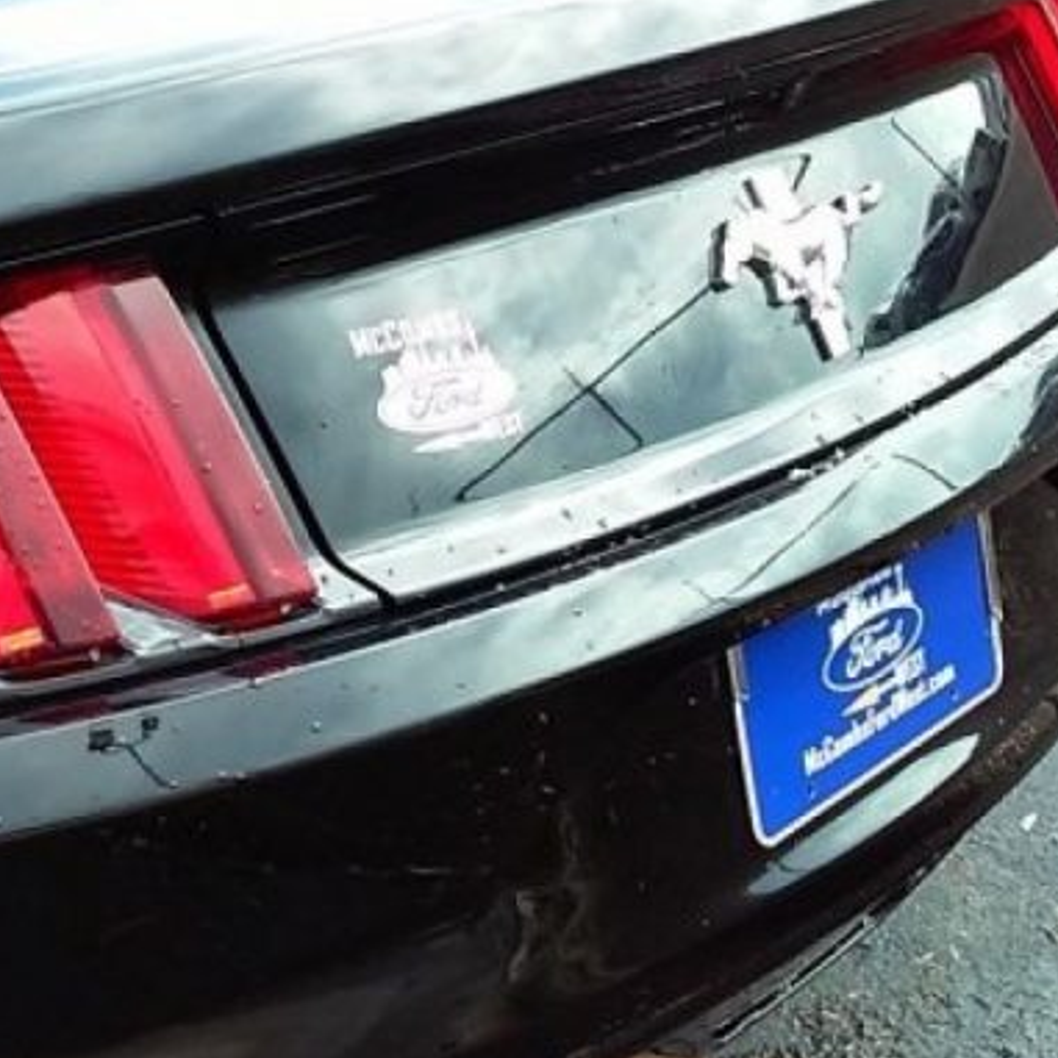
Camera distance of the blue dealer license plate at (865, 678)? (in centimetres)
From the lens, the blue dealer license plate at (865, 678) is about 232.2 cm away.
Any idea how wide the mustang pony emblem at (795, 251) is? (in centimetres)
The true width of the mustang pony emblem at (795, 251) is 13.8 cm.
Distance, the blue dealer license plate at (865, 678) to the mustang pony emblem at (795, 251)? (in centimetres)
The segment joining the blue dealer license plate at (865, 678) and the mustang pony emblem at (795, 251) has a length of 30.5 cm.
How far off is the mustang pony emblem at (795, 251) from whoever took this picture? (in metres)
The depth of the mustang pony emblem at (795, 251) is 2.295 m.
